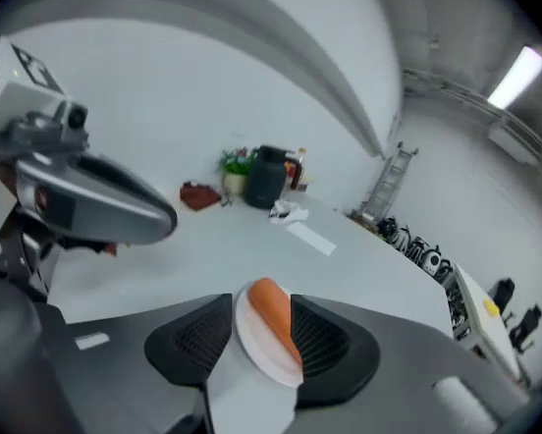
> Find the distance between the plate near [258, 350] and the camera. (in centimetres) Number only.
12.9
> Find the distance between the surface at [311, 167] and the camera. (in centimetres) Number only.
89.4
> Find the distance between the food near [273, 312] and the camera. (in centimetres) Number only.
15.7
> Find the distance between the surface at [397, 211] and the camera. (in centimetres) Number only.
194.5
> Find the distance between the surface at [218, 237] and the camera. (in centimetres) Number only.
28.5
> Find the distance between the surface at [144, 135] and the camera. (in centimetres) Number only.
29.3
